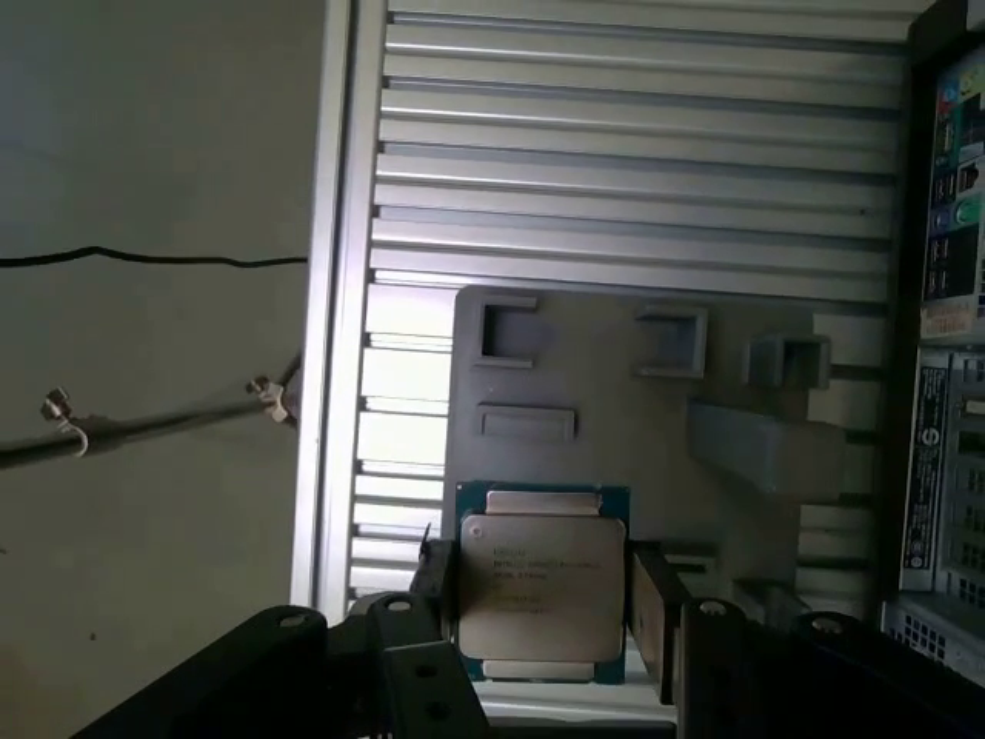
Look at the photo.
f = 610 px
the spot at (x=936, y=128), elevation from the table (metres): 0.024
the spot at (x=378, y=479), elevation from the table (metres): 0.000
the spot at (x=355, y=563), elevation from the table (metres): 0.000
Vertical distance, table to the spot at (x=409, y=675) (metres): 0.284
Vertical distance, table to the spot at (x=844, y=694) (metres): 0.275
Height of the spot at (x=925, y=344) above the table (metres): 0.022
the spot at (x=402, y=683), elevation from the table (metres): 0.287
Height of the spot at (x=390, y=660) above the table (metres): 0.280
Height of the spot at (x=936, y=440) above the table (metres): 0.019
